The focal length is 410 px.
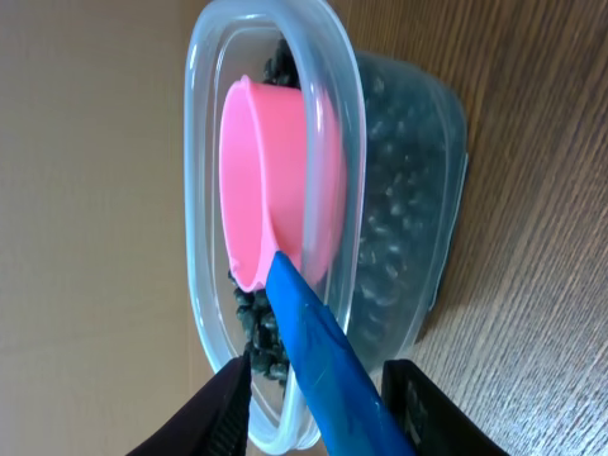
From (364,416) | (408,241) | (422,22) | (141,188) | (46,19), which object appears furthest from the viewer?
(141,188)

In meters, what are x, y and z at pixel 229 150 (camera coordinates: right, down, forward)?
(-0.028, -0.030, 0.160)

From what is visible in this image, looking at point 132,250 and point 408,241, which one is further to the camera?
point 132,250

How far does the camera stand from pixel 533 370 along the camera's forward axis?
13.4 cm

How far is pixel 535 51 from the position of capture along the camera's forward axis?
122 mm

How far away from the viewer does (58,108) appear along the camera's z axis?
41.3 cm

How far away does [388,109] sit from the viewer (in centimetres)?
11.8

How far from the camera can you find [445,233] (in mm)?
149

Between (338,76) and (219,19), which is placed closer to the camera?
(338,76)

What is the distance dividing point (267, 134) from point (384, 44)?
0.09 metres

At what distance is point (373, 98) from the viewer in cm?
11.6

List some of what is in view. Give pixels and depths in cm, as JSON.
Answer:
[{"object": "blue handle", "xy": [327, 355], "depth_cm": 8.5}, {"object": "pink scoop", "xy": [283, 166], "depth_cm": 12.2}]

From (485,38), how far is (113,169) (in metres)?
0.42

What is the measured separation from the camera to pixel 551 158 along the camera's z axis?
12.1cm

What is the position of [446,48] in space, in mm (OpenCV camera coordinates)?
(53, -67, 150)

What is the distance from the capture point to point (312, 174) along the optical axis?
98 millimetres

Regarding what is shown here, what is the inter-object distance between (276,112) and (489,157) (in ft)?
0.25

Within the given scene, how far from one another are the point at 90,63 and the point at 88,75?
0.01m
